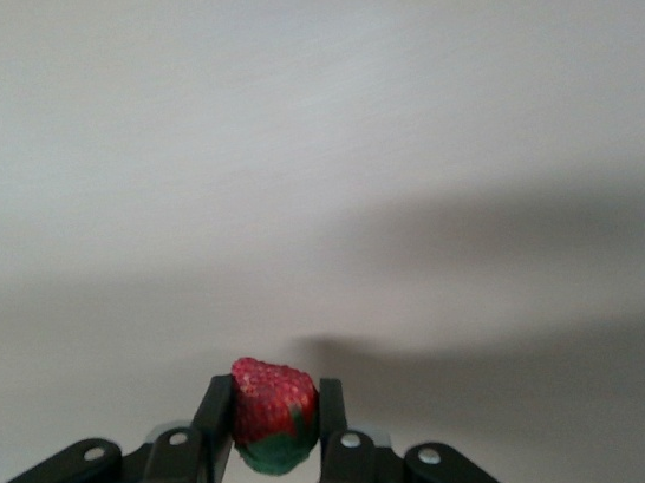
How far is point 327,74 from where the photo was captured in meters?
0.169

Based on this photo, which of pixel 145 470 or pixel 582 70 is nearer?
pixel 145 470

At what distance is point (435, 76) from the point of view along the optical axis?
16.0cm

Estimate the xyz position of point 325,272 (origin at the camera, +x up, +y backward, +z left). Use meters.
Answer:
(-0.012, -0.182, -0.001)

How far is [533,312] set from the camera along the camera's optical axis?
16.6 cm

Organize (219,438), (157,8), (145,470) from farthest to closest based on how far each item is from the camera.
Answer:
(157,8), (219,438), (145,470)

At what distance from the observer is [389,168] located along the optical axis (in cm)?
16.9

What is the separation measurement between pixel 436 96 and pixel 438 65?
10mm

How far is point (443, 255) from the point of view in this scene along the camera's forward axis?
170 millimetres

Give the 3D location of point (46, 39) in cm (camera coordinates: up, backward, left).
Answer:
(8.8, -19.4, 12.0)

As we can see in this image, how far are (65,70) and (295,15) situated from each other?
106 mm

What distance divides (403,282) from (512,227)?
44 millimetres

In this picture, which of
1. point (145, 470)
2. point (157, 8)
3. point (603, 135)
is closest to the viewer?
point (145, 470)

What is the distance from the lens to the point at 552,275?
16.2 cm

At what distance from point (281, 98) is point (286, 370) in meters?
0.100

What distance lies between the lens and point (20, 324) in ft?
0.735

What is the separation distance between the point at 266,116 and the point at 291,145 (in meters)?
0.015

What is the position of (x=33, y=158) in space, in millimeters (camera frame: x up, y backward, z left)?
(38, -205, 133)

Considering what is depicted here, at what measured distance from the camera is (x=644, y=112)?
14.8cm

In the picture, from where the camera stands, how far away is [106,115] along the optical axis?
0.633 feet

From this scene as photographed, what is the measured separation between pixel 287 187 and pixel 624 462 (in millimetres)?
160

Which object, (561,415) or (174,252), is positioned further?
(174,252)

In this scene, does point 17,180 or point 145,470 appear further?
point 17,180
